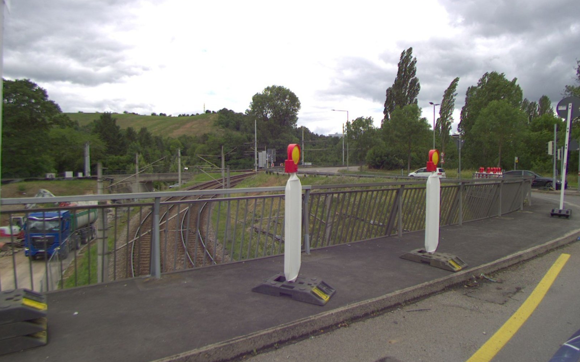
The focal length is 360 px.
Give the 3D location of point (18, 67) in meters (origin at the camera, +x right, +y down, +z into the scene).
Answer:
(-1.98, -0.80, 2.57)

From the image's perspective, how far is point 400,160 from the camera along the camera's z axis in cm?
6430

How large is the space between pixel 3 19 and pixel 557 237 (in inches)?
335

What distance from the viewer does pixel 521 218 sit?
8681 mm

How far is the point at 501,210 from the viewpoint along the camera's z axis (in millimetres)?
9805

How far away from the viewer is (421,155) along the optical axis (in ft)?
212

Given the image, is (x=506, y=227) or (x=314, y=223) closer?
(x=506, y=227)

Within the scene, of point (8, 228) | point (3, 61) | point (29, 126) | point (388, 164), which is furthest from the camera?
point (29, 126)

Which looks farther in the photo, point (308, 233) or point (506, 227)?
point (308, 233)

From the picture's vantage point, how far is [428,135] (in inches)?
2051

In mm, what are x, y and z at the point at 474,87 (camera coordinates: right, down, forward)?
(39552, -19233, 76053)

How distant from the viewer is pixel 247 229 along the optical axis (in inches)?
1156

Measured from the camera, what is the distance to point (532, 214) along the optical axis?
9.56 meters

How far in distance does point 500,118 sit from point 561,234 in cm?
3828

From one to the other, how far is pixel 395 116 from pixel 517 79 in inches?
1181

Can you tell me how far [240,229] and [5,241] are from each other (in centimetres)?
1924

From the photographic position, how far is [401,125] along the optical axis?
48.6m

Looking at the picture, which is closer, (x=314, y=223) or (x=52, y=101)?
(x=314, y=223)

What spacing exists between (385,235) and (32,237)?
25.3 metres

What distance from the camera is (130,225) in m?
32.2

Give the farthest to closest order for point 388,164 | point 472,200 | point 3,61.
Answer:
point 388,164 > point 472,200 > point 3,61

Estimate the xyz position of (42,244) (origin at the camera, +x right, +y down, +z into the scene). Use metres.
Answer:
(-18.47, 4.57, 26.80)

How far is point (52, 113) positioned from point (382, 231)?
72337 millimetres
